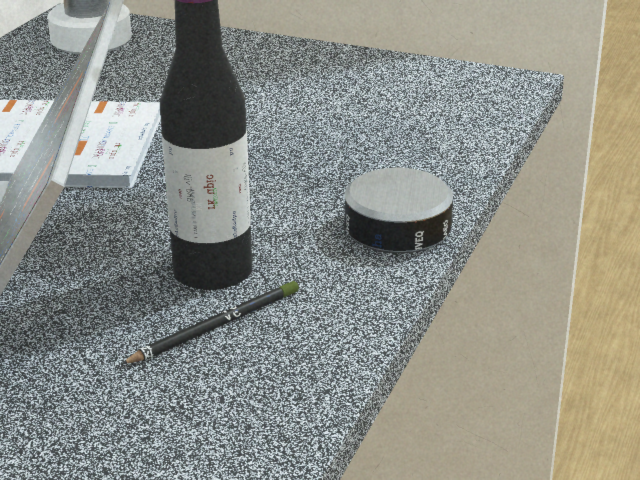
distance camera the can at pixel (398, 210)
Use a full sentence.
The can at pixel (398, 210) lies at roughly 925mm from the camera.
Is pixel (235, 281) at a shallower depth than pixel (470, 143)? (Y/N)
Y.
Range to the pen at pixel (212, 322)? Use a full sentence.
Measured from the camera, the pen at pixel (212, 322) is 846mm away.
